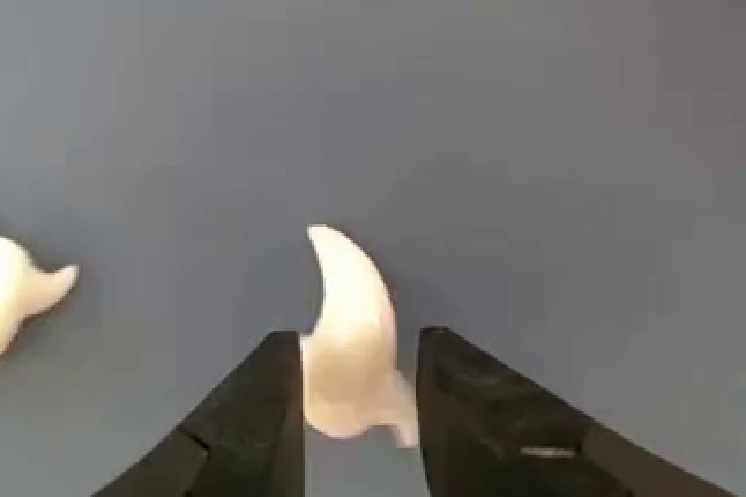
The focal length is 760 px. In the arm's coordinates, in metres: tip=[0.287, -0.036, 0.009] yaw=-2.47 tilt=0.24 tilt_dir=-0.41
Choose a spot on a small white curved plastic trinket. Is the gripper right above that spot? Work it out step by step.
Small white curved plastic trinket: at (352, 343)
Where the gripper would land: (357, 354)
Error right in the image ≈ -0.001 m
Error up in the image ≈ 0.002 m
Image right, in the arm's axes = (cos(yaw), sin(yaw)) = (cos(-2.47), sin(-2.47)) = (-0.783, -0.622)
Image up, in the arm's axes = (-sin(yaw), cos(yaw)) = (0.622, -0.783)
Move = error right · image right + error up · image up = -0.001 · (-0.783, -0.622) + 0.002 · (0.622, -0.783) = (0.002, -0.001) m
Goal = tip + move = (0.287, -0.036) + (0.002, -0.001) = (0.289, -0.037) m
Length of the move = √(0.002² + (-0.001)²) = 0.002 m
Lined up (within 0.02 m)? 0.002 < 0.02, so yes
